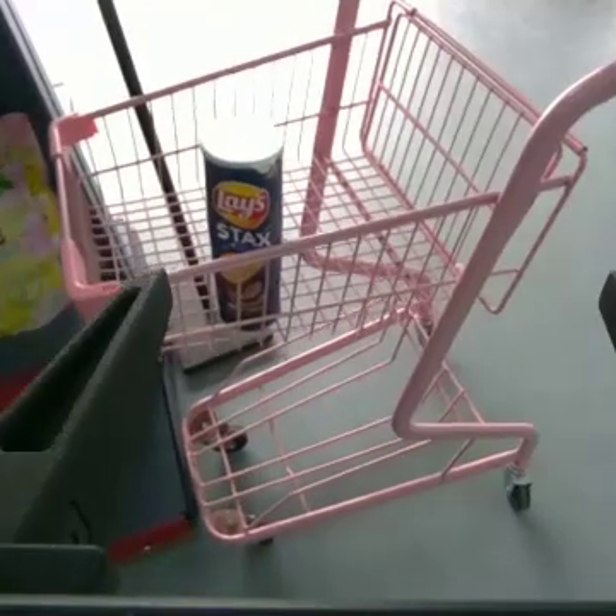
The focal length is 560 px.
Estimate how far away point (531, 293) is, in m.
1.442
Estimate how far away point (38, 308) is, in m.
0.691
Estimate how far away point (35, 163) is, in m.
0.691
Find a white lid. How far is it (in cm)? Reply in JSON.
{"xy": [242, 139], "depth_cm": 45.3}
